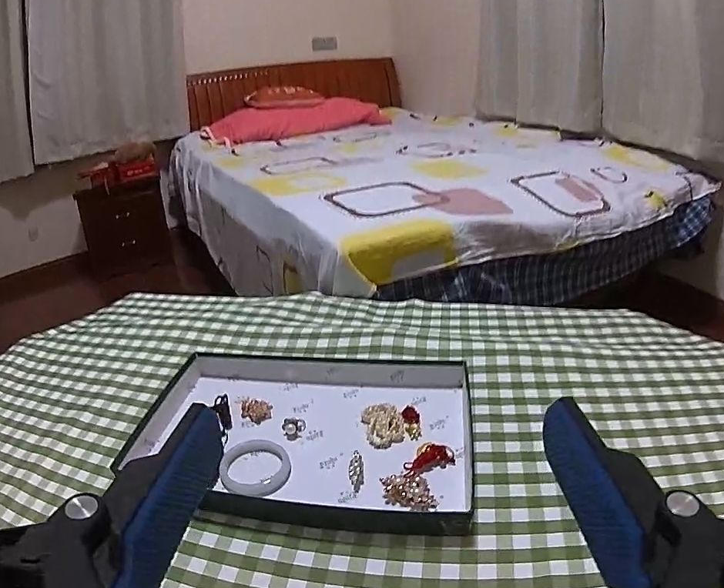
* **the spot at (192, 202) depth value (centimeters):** 203.7
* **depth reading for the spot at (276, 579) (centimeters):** 32.0
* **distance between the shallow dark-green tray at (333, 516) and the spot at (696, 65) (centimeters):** 171.9
